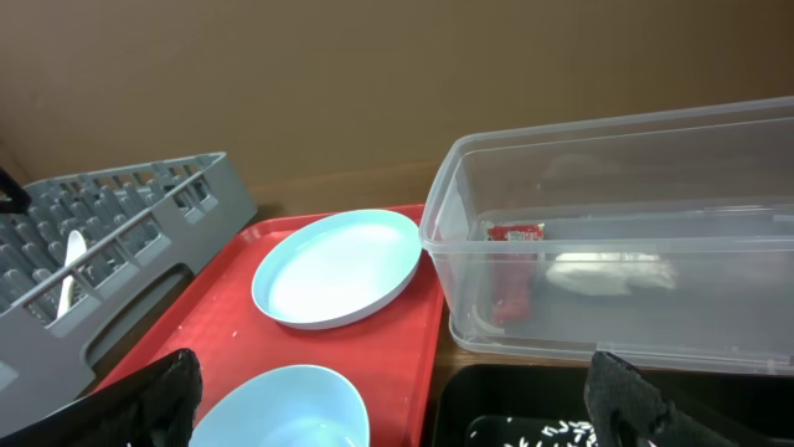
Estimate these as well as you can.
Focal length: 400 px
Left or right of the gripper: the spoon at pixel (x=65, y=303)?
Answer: Left
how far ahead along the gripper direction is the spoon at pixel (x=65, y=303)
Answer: Approx. 23.7 centimetres
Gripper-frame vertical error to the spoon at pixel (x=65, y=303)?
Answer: Down by 15.5 centimetres
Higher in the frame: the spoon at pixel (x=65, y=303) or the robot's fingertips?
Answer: The spoon at pixel (x=65, y=303)
